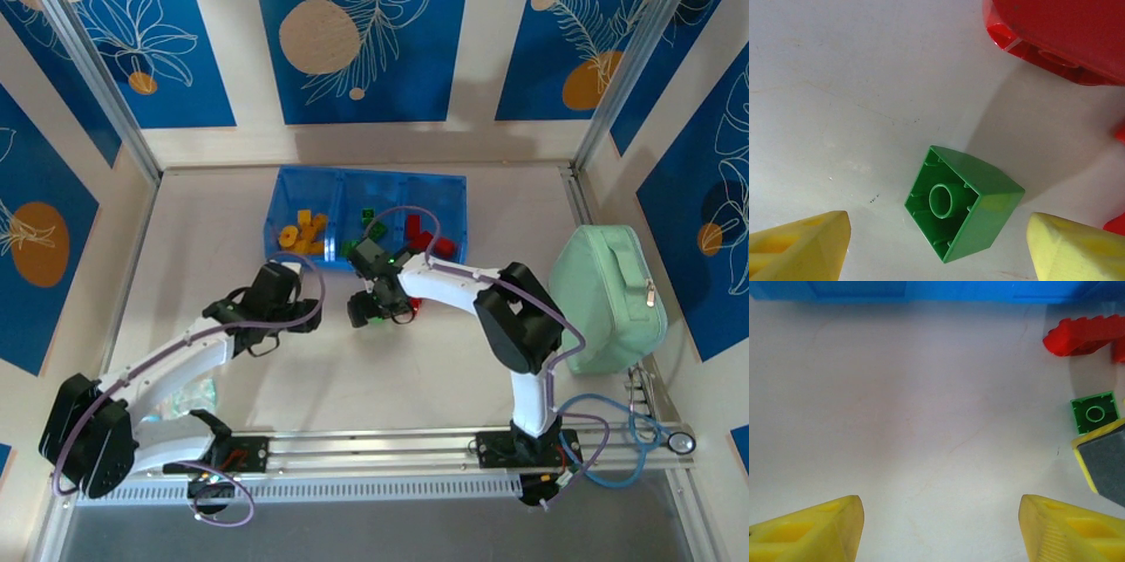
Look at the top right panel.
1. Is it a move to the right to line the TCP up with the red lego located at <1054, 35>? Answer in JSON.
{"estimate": true}
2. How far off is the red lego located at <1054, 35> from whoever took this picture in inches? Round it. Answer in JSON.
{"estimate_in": 2}
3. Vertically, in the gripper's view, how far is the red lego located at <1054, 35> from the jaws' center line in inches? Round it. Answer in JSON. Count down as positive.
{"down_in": -3}
